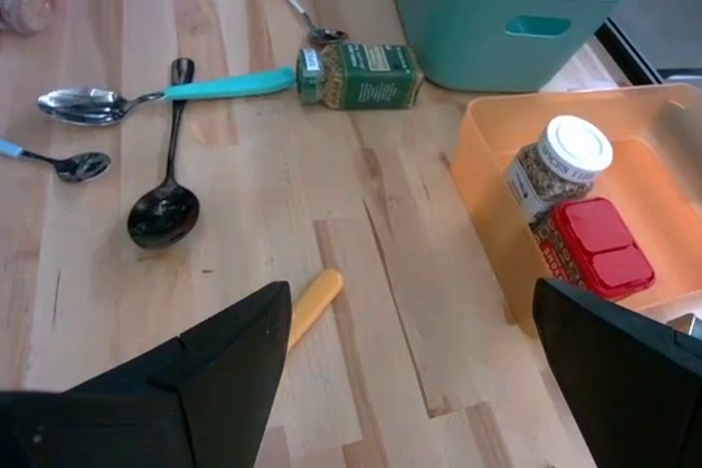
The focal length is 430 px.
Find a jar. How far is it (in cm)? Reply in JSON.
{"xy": [557, 167], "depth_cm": 25.8}
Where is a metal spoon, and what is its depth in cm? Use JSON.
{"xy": [82, 105], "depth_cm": 31.8}
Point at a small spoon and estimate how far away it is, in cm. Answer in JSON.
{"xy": [164, 215], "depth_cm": 27.4}
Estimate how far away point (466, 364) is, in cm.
29.0
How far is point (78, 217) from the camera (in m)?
0.29
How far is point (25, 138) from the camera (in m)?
0.31
